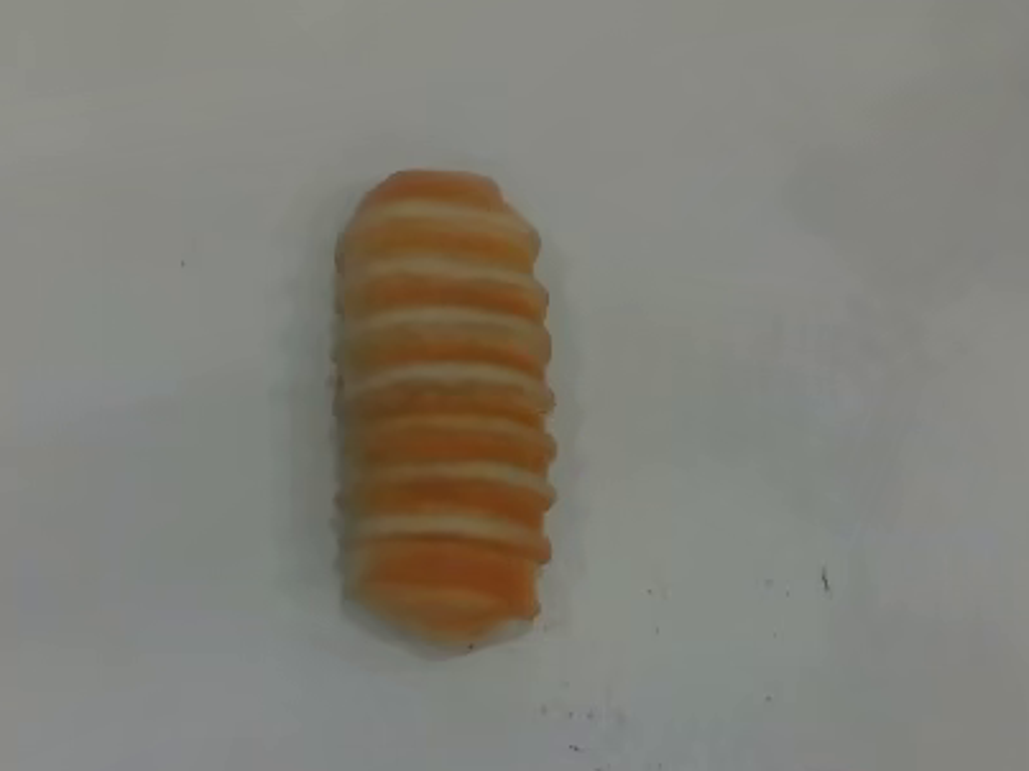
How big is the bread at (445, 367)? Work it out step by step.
True span ≈ 13.5 cm
Opposite edges: (445, 172), (445, 642)
Span in the image = 642 - 172 = 470 px
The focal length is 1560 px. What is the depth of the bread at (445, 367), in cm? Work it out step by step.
Distance from the camera = focal length * true span / span in the image = 1560 * 13.5 / 470 = 44.8 cm
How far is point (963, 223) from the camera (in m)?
0.505
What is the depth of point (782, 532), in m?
0.459
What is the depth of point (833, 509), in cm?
46.3
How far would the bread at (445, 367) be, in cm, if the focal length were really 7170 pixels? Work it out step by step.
Distance from the camera = focal length * true span / span in the image = 7170 * 13.5 / 470 = 205.9 cm
